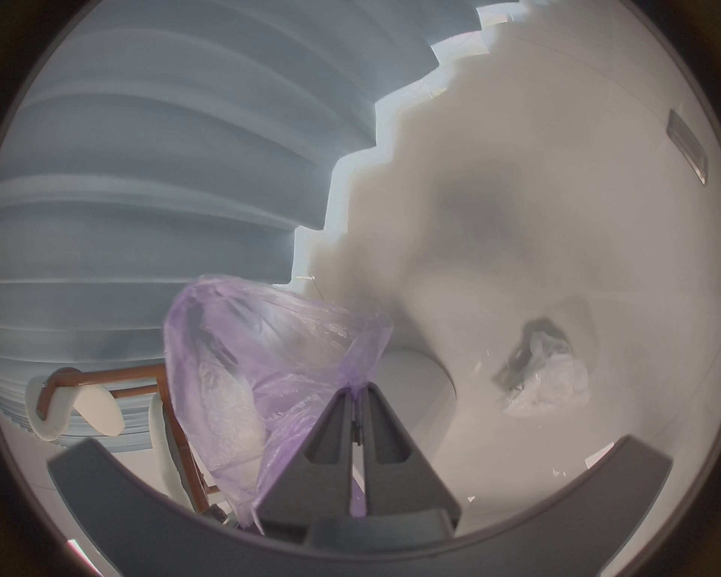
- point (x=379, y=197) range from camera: 36.5 centimetres
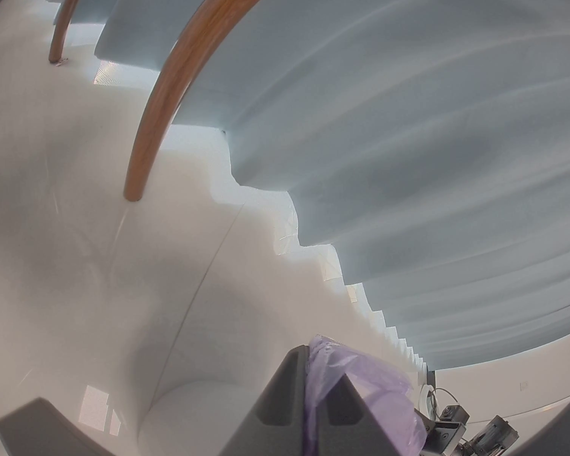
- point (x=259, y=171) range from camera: 33.9 centimetres
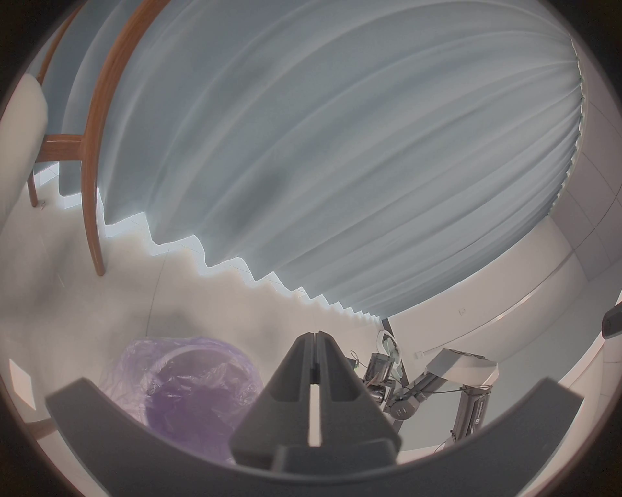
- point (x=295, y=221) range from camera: 55.8 centimetres
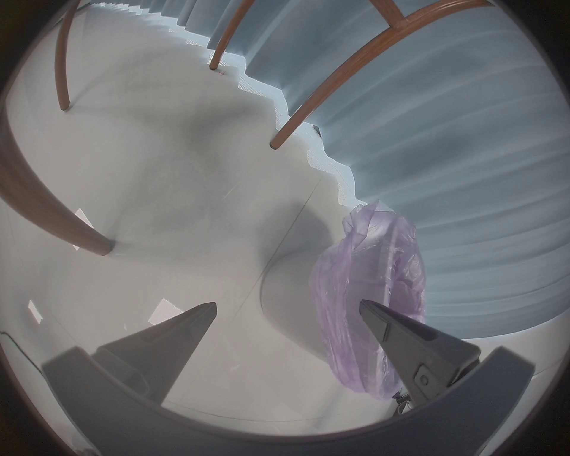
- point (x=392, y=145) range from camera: 39.7 centimetres
